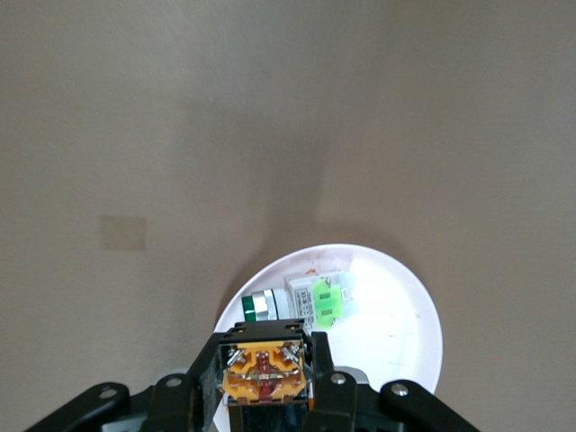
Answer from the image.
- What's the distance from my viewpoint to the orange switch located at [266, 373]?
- 14 centimeters
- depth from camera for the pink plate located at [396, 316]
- 29 centimeters
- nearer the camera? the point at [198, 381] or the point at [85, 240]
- The point at [198, 381]
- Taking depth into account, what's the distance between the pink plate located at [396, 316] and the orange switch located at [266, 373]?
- 17 centimeters
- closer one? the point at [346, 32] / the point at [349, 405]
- The point at [349, 405]
